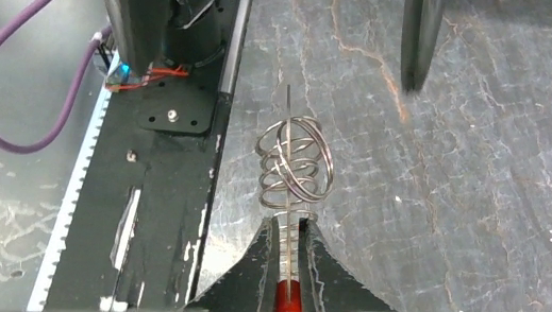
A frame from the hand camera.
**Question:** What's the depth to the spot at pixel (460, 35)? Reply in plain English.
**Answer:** Measured from the camera, the spot at pixel (460, 35) is 47.4 cm away.

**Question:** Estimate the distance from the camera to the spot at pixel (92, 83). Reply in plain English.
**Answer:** The depth of the spot at pixel (92, 83) is 46.7 cm.

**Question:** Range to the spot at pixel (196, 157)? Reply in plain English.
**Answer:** Relative to the camera, the spot at pixel (196, 157) sits at a depth of 42.2 cm.

